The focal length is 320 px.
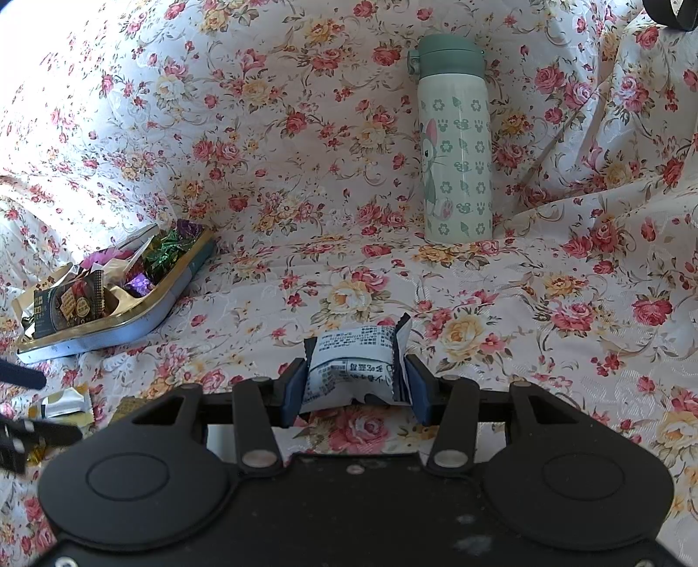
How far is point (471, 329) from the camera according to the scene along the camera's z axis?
0.581 ft

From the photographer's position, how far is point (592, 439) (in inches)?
2.04

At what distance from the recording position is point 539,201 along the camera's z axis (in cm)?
26.1

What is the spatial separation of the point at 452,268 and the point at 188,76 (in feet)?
0.967

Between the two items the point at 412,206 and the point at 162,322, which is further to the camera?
the point at 412,206

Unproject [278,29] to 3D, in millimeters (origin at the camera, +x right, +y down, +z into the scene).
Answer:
(-68, -220, 207)

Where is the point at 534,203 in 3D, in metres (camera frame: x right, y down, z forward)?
(0.165, -0.078, 0.267)

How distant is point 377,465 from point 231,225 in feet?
1.272

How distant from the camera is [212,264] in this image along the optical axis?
1.114 ft

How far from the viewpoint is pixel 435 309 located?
7.80 inches

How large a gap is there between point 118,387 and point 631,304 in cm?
36.7

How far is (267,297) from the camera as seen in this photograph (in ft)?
0.821

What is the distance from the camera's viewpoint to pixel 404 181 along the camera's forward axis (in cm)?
33.6

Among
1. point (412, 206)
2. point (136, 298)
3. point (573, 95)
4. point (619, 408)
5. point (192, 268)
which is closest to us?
point (619, 408)

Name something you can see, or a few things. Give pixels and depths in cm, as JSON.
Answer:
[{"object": "white packet", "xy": [355, 371], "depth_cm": 12.2}, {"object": "tray", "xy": [144, 319], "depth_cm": 23.1}]

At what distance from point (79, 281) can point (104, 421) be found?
0.157 meters

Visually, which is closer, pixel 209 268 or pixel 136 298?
pixel 136 298

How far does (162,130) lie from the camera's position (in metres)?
0.276
